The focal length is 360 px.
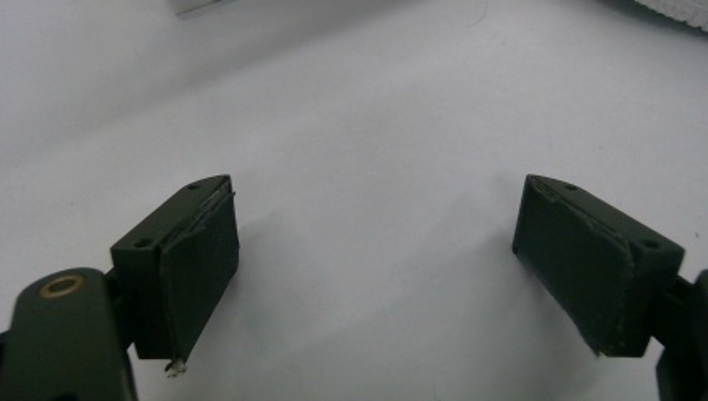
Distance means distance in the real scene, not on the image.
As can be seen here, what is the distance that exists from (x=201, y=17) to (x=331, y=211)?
0.107 meters

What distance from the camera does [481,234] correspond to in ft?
0.363

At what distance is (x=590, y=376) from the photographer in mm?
93

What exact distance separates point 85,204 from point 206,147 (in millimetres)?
42

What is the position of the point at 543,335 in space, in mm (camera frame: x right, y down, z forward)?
(52, 37, 98)

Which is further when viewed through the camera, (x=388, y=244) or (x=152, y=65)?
(x=152, y=65)

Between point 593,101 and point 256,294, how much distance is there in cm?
13.5

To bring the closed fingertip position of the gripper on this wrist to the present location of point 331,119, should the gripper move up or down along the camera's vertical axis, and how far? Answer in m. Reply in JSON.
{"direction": "up", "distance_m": 0.031}

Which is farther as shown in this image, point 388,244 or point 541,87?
point 541,87

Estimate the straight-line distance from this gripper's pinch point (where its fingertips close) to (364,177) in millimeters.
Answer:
14

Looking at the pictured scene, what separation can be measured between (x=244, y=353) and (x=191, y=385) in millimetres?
15

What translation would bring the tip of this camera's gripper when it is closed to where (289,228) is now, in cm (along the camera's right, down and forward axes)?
(-3.0, 0.7, 0.1)

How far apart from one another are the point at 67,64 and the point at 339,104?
11.2cm

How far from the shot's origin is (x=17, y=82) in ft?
0.461

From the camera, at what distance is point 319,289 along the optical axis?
0.342 feet

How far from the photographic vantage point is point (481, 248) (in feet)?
0.357

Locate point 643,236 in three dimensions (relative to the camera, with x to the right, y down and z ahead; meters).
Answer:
(0.055, 0.007, 0.068)

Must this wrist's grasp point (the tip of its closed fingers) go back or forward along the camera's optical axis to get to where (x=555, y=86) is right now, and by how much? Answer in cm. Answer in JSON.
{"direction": "forward", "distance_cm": 2.3}

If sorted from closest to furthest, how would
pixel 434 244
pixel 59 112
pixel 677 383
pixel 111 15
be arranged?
pixel 677 383 → pixel 434 244 → pixel 59 112 → pixel 111 15

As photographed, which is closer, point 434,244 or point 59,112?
point 434,244

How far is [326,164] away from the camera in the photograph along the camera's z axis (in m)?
0.122

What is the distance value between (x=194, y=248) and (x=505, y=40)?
0.138m

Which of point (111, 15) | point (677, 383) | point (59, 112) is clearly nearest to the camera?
point (677, 383)

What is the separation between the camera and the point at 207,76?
0.140 metres

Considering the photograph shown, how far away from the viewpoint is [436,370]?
9.5cm

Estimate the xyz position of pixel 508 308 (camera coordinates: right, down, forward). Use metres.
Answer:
(0.043, 0.030, 0.101)

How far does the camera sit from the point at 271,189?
0.118m
